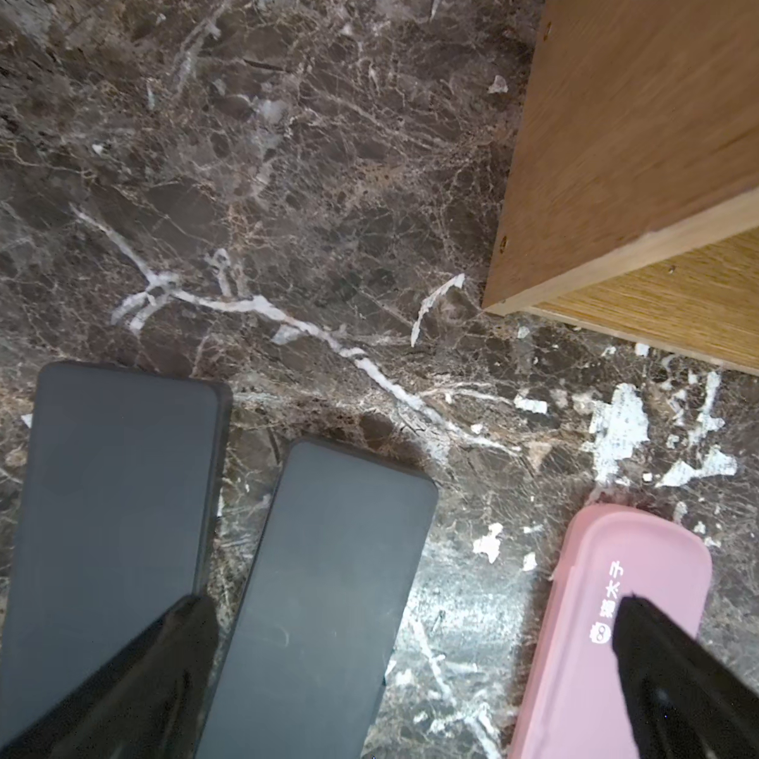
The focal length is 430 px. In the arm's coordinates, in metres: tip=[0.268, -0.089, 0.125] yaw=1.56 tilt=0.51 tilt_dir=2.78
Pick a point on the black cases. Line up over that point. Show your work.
Black cases: at (109, 513)
Going straight down, the gripper lands at: (376, 505)
Gap right in the image: about -0.103 m
Gap up in the image: about 0.002 m
Image right, in the arm's axes = (cos(yaw), sin(yaw)) = (cos(1.56), sin(1.56)) = (0.011, 1.000)
Image up, in the arm's axes = (-sin(yaw), cos(yaw)) = (-1.000, 0.011)
Move = gap right * image right + gap up * image up = -0.103 * (0.011, 1.000) + 0.002 * (-1.000, 0.011) = (-0.003, -0.103) m
Goal = tip + move = (0.268, -0.089) + (-0.003, -0.103) = (0.265, -0.192) m
Distance to move = sqrt((-0.003)^2 + (-0.103)^2) = 0.103 m
Already lined up (within 0.02 m)? 0.103 >= 0.02, so no
